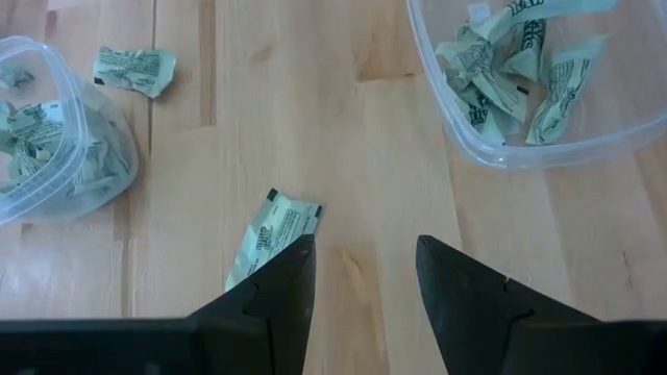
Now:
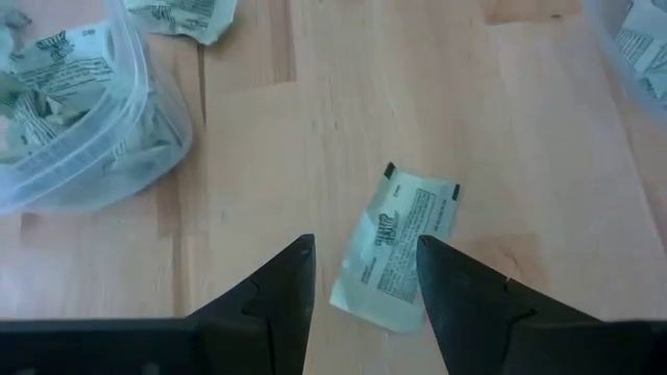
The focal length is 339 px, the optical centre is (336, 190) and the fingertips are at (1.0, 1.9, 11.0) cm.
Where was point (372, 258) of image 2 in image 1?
[255, 259]
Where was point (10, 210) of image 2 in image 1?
[1, 224]
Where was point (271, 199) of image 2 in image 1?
[192, 214]
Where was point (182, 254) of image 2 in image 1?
[129, 252]
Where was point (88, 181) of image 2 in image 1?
[59, 201]
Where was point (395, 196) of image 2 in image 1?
[273, 214]
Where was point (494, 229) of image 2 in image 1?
[344, 239]
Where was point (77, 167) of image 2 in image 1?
[43, 195]
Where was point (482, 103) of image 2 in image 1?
[346, 143]
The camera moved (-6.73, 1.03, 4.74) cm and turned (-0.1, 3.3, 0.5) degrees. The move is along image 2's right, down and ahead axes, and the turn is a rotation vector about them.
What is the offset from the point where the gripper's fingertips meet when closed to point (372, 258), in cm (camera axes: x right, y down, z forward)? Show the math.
In image 1: (255, 259)
Lens distortion: small
With the camera's turn undone = (255, 259) rotated by (0.1, -3.3, -0.5) degrees = (235, 260)
Shift in x = 235 - 372 = -137 px
Pixels from centre = 235 - 336 = -101 px
Depth = (focal length * move right - pixels from centre * move ahead) / shift = (339 * (-6.73) - (-101) * 4.74) / (-137) = (-2281.47 - (-478.74)) / (-137) = -1802.73 / (-137) = 13.2 cm
Right of the camera = (x - centre x) * depth / focal length = (372 - 336) * 13.2 / 339 = 1.4 cm
Down from the camera = (y - centre y) * depth / focal length = (258 - 190) * 13.2 / 339 = 2.6 cm
Offset = (right, down, depth) - fingertips = (1.4, 2.6, 13.2) - (1.0, 1.9, 11.0) = (0.4, 0.7, 2.2) cm
If I closed now, would that point be between the fingertips? no
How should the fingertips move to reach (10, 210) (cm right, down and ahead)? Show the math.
In image 1: (1, 224)
Lens distortion: too large to triangulate
Depth ≈ 10.0 cm
Right of the camera = (x - centre x) * depth / focal length = (10 - 336) * 10.0 / 339 = -9.6 cm
Down from the camera = (y - centre y) * depth / focal length = (210 - 190) * 10.0 / 339 = 0.6 cm
Offset = (right, down, depth) - fingertips = (-9.6, 0.6, 10.0) - (1.0, 1.9, 11.0) = (-10.6, -1.3, -1.0) cm
If I closed now, would that point be between the fingertips? no
